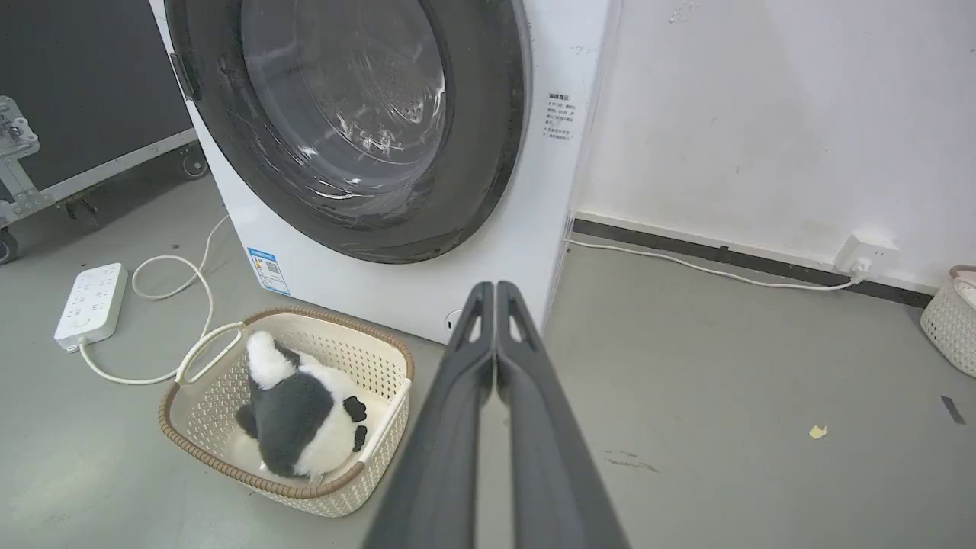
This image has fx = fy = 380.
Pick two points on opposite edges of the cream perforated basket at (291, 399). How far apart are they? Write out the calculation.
True size ≈ 26.1 cm
Edges: (248, 486), (334, 314)
Size in the image = √((334 − 248)² + (486 − 314)²) = 192 px
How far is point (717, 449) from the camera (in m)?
0.63
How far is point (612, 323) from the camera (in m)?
0.84
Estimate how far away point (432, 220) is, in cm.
49.4
